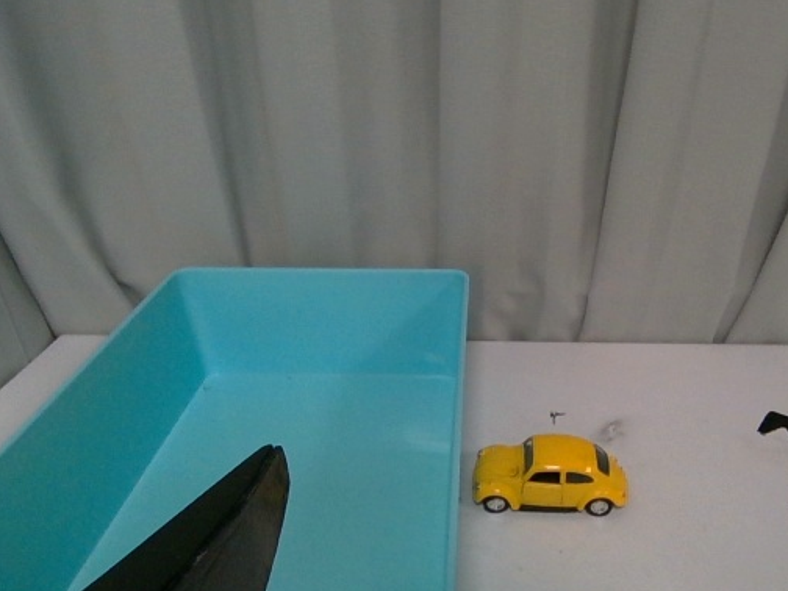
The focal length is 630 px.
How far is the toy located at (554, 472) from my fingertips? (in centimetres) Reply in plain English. 32.5 cm, roughly.
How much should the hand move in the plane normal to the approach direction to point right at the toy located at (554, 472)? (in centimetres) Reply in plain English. Move the gripper 4.6 cm to the right and 22.5 cm down.
